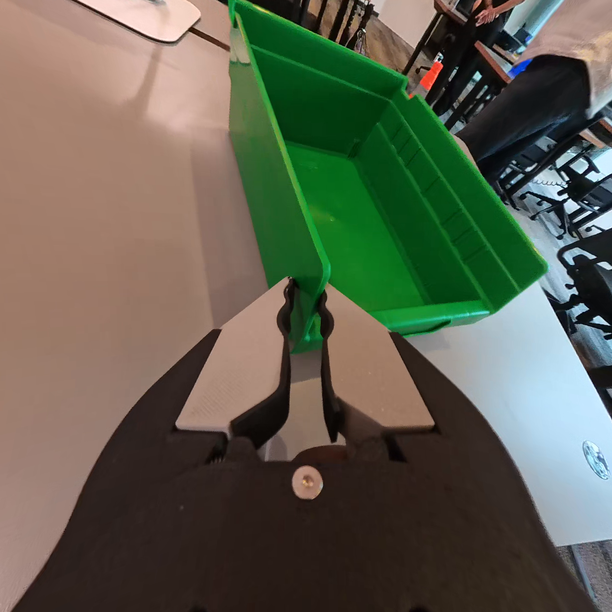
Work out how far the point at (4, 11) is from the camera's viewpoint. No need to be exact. Around 25cm.
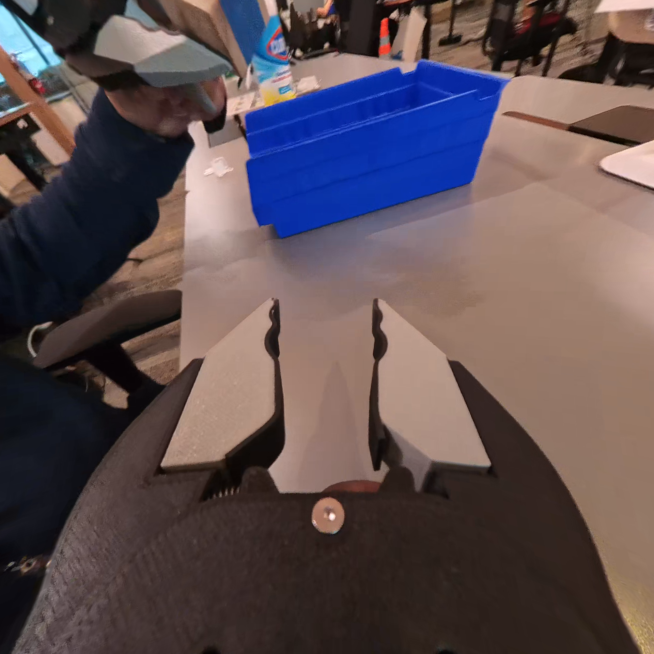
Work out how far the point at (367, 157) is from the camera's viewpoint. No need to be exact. Around 30cm.
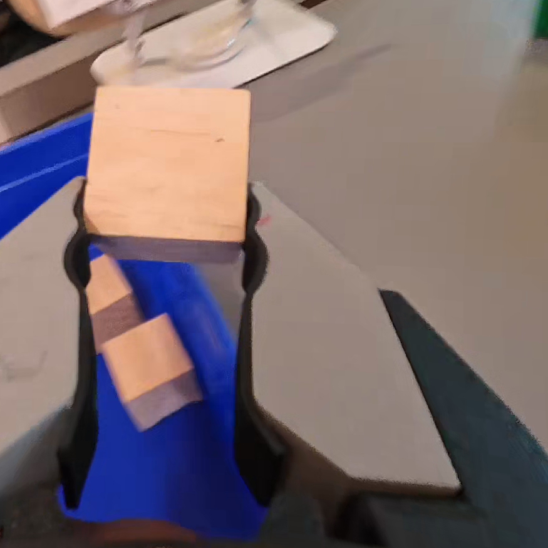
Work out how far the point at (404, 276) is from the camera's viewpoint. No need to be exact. Around 34cm.
